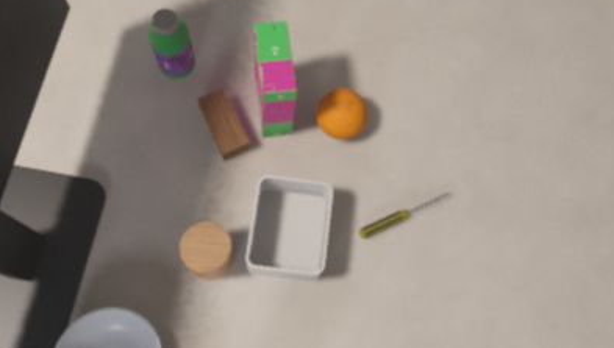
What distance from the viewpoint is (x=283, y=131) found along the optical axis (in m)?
0.927

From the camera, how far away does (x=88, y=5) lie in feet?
3.204

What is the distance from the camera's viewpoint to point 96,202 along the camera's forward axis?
89.6cm

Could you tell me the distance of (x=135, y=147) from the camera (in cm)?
92.7

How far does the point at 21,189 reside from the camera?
2.934ft

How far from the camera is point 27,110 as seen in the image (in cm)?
79.9

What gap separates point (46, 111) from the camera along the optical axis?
933 millimetres
